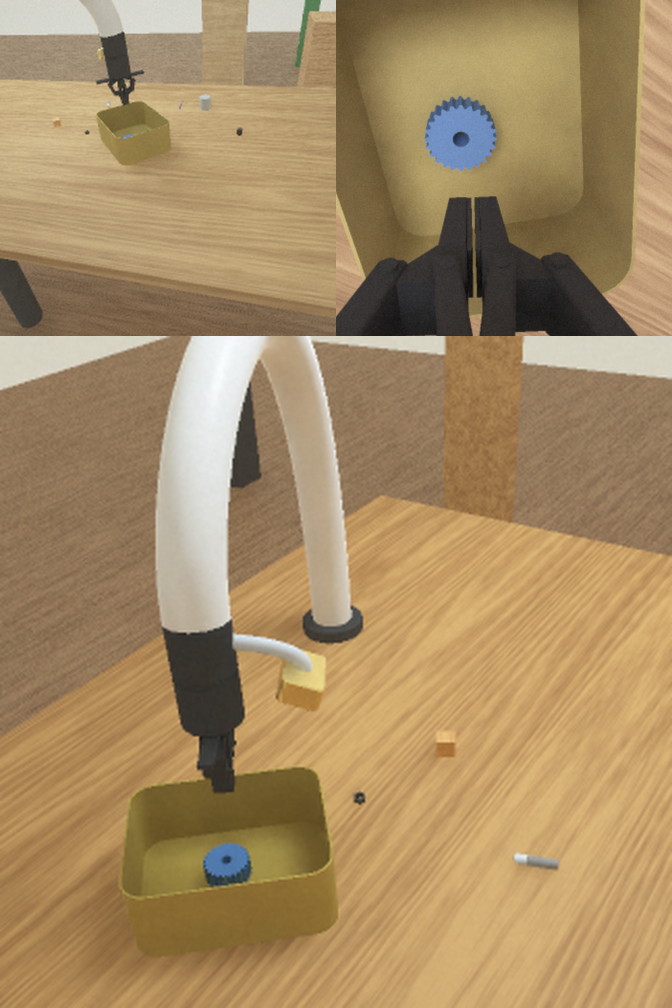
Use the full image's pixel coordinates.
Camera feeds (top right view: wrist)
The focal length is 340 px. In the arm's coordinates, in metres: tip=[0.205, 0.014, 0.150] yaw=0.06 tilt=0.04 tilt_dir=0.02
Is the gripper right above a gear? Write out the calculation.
Gear: at (460, 144)
Where the gripper would land: (465, 121)
Gap right in the image ≈ -0.003 m
Gap up in the image ≈ -0.018 m
Image right, in the arm's axes = (cos(yaw), sin(yaw)) = (cos(0.06), sin(0.06)) = (0.998, 0.060)
Image up, in the arm's axes = (-sin(yaw), cos(yaw)) = (-0.060, 0.998)
Move = gap right * image right + gap up * image up = -0.003 * (0.998, 0.060) + (-0.018) * (-0.060, 0.998) = (-0.002, -0.018) m
Goal = tip + move = (0.205, 0.014) + (-0.002, -0.018) = (0.203, -0.004) m
Length of the move = sqrt((-0.002)^2 + (-0.018)^2) = 0.018 m
Lined up (within 0.02 m)? 0.018 < 0.02, so yes
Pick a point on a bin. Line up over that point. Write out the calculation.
Bin: at (494, 52)
Where the gripper would land: (465, 121)
Gap right in the image ≈ 0.021 m
Gap up in the image ≈ 0.041 m
Image right, in the arm's axes = (cos(yaw), sin(yaw)) = (cos(0.06), sin(0.06)) = (0.998, 0.060)
Image up, in the arm's axes = (-sin(yaw), cos(yaw)) = (-0.060, 0.998)
Move = gap right * image right + gap up * image up = 0.021 * (0.998, 0.060) + 0.041 * (-0.060, 0.998) = (0.018, 0.042) m
Goal = tip + move = (0.205, 0.014) + (0.018, 0.042) = (0.223, 0.056) m
Length of the move = sqrt(0.018^2 + 0.042^2) = 0.046 m
Lined up before moving (within 0.02 m)? 0.046 >= 0.02, so no
